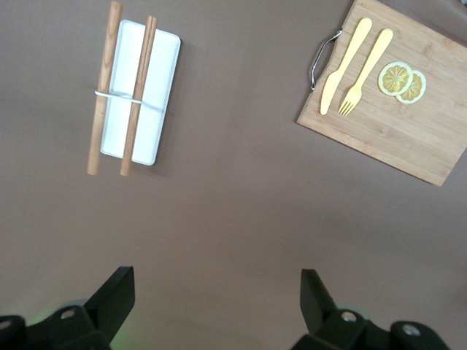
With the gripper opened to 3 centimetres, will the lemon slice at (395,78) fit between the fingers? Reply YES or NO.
NO
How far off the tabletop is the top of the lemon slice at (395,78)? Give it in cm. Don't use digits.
Two centimetres
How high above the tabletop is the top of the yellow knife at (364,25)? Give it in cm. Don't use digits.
Two centimetres
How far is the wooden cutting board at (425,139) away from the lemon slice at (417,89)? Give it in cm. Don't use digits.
Ten centimetres
